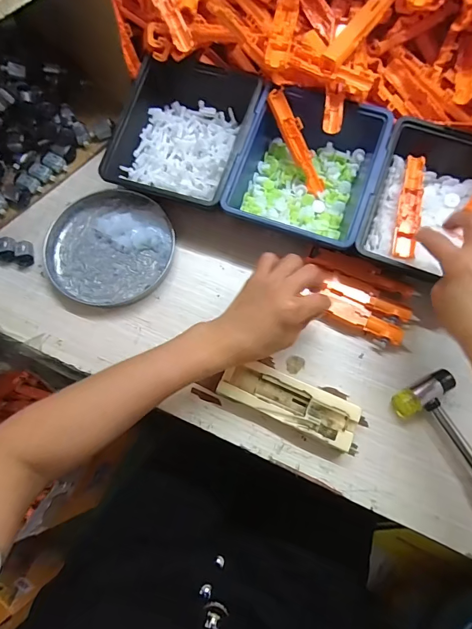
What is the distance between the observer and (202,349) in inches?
12.97

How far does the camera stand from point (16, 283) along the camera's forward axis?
1.438ft

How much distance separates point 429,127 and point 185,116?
11.10 inches

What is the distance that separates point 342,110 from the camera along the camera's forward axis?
1.336 feet

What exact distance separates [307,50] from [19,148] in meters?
0.353

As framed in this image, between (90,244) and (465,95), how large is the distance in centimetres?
43.5

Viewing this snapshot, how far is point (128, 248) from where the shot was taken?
445 millimetres

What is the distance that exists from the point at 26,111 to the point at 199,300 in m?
0.329

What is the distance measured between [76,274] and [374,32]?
0.431 m

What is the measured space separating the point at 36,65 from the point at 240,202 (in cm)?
34.1

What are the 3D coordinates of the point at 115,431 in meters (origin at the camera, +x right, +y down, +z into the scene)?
(-0.101, 0.099, 0.320)

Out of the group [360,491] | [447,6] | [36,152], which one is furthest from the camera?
[36,152]

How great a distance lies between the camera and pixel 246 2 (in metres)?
0.414

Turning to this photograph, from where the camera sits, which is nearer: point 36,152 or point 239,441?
point 239,441

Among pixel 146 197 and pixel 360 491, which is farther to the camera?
pixel 146 197

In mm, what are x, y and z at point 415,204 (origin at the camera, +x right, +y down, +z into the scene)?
(197, -121, 416)

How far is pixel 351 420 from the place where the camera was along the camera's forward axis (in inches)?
14.53

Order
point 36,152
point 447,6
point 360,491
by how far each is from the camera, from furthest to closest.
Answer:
point 36,152 > point 447,6 > point 360,491

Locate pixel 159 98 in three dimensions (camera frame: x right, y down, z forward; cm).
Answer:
(-9.3, -26.4, 46.2)

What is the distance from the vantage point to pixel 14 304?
42.8cm

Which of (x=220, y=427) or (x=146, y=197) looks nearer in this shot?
(x=220, y=427)

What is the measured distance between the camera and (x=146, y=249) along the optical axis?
445mm

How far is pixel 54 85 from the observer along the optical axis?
49.3cm
